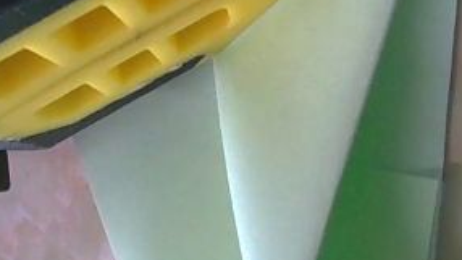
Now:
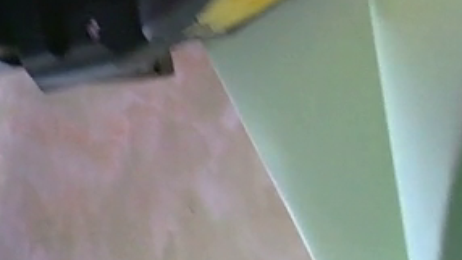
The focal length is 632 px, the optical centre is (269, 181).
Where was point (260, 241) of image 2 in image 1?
out of view
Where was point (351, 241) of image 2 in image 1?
out of view
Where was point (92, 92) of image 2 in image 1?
out of view
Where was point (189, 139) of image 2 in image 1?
out of view
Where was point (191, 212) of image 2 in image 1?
out of view
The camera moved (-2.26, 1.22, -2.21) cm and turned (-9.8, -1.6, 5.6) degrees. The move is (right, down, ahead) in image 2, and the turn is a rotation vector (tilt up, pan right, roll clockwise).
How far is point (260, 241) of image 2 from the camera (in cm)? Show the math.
Same point in image 1: out of view, so can't triangulate
Depth: about 17.1 cm
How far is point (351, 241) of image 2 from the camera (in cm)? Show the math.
Same point in image 1: out of view, so can't triangulate
Depth: about 14.6 cm
